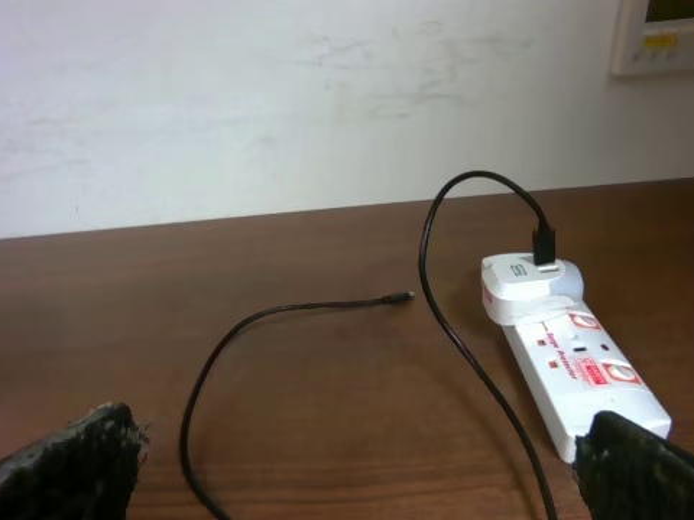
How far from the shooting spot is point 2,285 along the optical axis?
1.759ft

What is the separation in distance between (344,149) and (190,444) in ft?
1.309

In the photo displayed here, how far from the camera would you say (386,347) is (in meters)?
0.380

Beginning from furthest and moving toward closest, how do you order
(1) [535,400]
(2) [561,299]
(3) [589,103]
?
(3) [589,103], (2) [561,299], (1) [535,400]

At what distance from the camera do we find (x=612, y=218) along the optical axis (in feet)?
1.753

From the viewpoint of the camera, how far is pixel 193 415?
33.9 centimetres

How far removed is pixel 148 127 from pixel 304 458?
0.458 metres

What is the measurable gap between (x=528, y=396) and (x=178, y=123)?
0.494 m

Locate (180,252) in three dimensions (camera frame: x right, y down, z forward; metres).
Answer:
(-0.198, -0.009, 0.566)

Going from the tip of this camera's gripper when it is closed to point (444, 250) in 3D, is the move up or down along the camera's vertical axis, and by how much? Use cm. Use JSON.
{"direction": "up", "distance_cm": 4.5}

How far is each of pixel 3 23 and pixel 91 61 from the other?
91 millimetres

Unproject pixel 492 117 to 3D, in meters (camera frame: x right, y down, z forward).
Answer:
(0.182, -0.177, 0.576)

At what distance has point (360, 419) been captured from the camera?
1.045ft

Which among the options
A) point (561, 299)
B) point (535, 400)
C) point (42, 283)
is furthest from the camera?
point (42, 283)

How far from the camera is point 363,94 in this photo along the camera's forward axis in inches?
22.19

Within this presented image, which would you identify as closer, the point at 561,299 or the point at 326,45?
the point at 561,299

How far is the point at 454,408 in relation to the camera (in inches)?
12.55

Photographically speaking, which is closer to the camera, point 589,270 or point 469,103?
point 589,270

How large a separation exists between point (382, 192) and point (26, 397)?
439 mm

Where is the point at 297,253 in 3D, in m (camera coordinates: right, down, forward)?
(-0.056, -0.007, 0.535)

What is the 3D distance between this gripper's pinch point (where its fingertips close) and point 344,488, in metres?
0.205

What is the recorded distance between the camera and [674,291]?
40.5 cm

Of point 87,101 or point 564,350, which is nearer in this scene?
point 564,350

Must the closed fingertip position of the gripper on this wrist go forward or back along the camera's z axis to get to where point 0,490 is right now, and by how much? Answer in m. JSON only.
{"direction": "back", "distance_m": 0.032}

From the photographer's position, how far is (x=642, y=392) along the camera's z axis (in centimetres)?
28.2

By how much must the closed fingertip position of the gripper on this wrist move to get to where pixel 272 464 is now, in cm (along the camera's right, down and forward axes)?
(-5.0, 9.3, 20.0)

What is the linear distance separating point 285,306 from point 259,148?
0.246 meters
